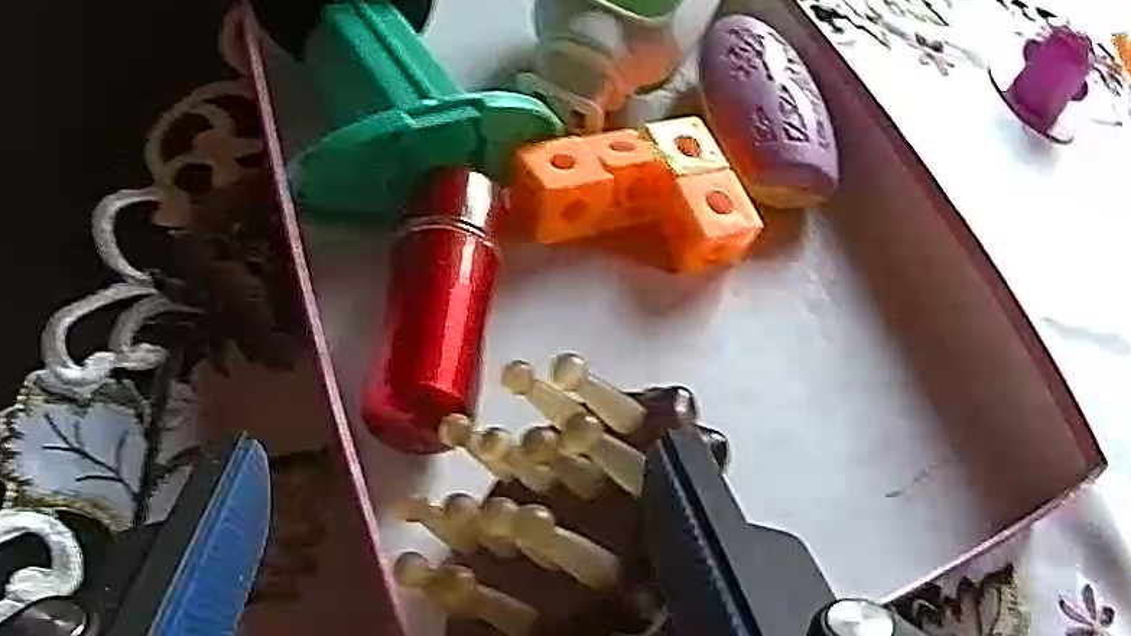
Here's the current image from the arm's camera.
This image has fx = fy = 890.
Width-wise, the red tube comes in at 2 centimetres.
